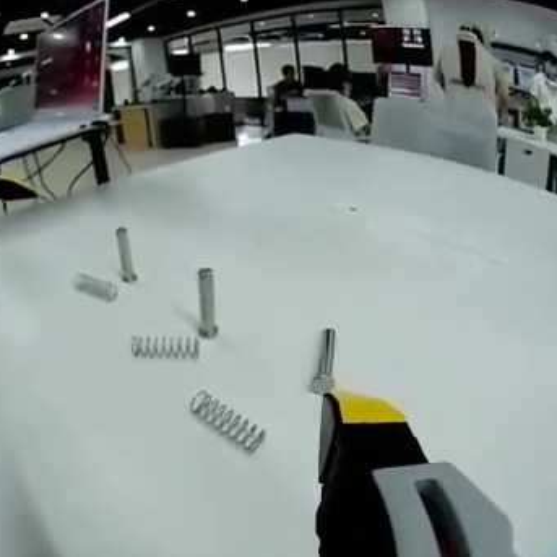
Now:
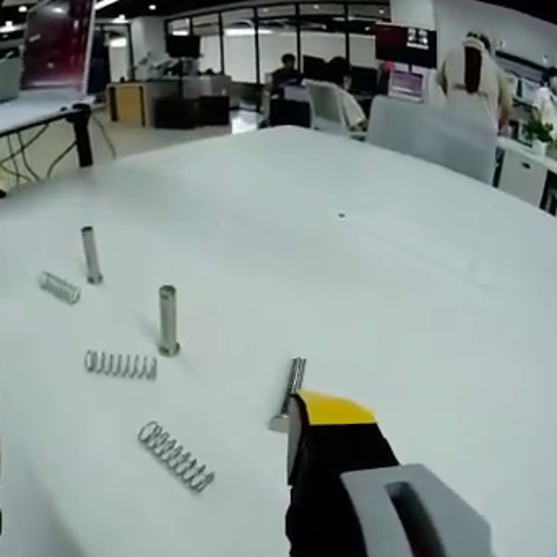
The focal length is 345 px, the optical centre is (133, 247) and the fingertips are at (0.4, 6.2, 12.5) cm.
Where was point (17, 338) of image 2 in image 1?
[59, 334]
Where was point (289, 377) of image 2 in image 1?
[323, 347]
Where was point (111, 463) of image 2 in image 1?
[164, 434]
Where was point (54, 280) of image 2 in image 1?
[90, 280]
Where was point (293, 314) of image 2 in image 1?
[319, 294]
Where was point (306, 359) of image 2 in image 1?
[335, 330]
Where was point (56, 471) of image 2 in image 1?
[110, 447]
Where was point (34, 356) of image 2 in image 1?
[79, 348]
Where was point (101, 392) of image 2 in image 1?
[147, 373]
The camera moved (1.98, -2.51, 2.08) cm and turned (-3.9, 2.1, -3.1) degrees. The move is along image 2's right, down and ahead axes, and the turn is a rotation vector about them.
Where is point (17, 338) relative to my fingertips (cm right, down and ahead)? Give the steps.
Same point in image 1: (59, 334)
Lens distortion: too large to triangulate
Depth by eye: about 27.8 cm
Right of the camera: about -10.1 cm
Down from the camera: about 7.8 cm
Offset = (right, down, depth) - fingertips = (-10.1, 7.8, 27.8) - (0.4, 6.2, 12.5) = (-10.5, 1.6, 15.3) cm
Between the fingers? no
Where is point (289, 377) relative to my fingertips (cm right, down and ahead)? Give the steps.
Same point in image 1: (323, 347)
Lens distortion: noticeable, but triangulation still works here
With the camera's turn undone = (323, 347) rotated by (3.9, -2.1, 3.1) degrees = (299, 330)
Parallax in y = 330 - 377 = -47 px
Pixels from centre = 330 - 247 = 83 px
Depth = (focal length * move down - pixels from centre * move ahead) / parallax = (345 * (-2.51) - 83 * 2.08) / (-47) = (-865.95 - 172.64) / (-47) = -1038.59 / (-47) = 22.1 cm
Right of the camera: about 11.4 cm
Down from the camera: about 9.5 cm
Offset = (right, down, depth) - fingertips = (11.4, 9.5, 22.1) - (0.4, 6.2, 12.5) = (11.0, 3.3, 9.6) cm
Between the fingers? no
